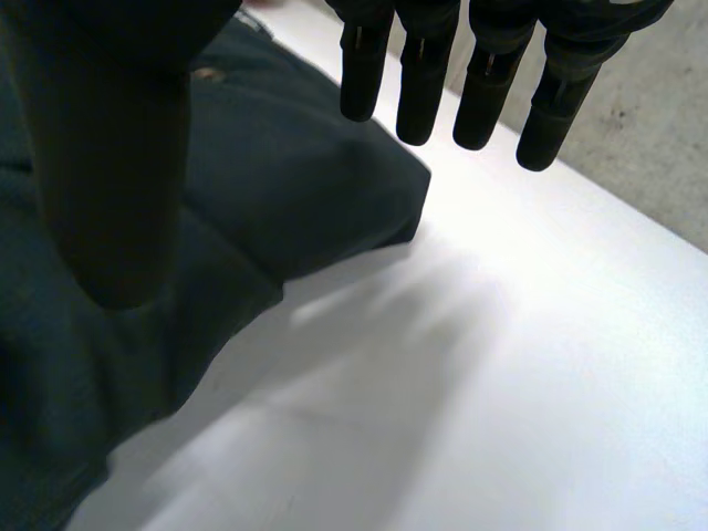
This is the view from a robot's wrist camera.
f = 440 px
Input: Could you check which is nearer to the camera, the spot at pixel <351, 273> or the spot at pixel <663, 138>?
Output: spot at pixel <351, 273>
Input: Need depth of the spot at pixel <647, 170> from the camera. [cm] No need to be exact.
Output: 50
Input: At what distance from the camera does the spot at pixel <604, 142> appear? [cm] No need to be exact.
Output: 52
Input: Estimate, in the real 3D scene, the distance from the spot at pixel <642, 152> to the spot at pixel <351, 273>. [cm] No need to be exact.
Output: 42
Input: What distance separates the spot at pixel <642, 152> from the camera? [cm] No need to be exact.
Output: 50
Input: From the camera, how far is the spot at pixel <627, 174>? [cm] No need to be exact.
Output: 51
Input: Please compute the straight-line distance between the spot at pixel <604, 142> and the spot at pixel <647, 170>. [cm] No need to be exact.
Output: 6
Input: How much distance separates the camera from the spot at pixel <607, 66>? [cm] No need to be exact.
Output: 49
